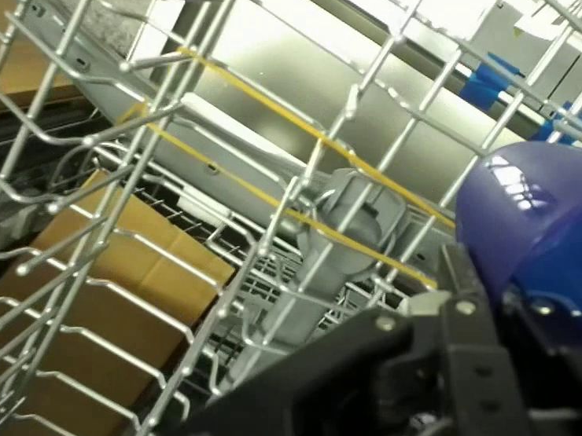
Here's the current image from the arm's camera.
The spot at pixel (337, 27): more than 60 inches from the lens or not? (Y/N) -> N
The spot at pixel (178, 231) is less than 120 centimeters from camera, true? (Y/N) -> Y
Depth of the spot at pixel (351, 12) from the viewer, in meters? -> 0.605 meters
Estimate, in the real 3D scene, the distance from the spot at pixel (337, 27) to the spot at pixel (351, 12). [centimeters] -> 2.1 centimeters
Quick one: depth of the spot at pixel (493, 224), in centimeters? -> 14.7 centimeters
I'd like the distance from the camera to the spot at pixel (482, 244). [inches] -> 5.8 inches
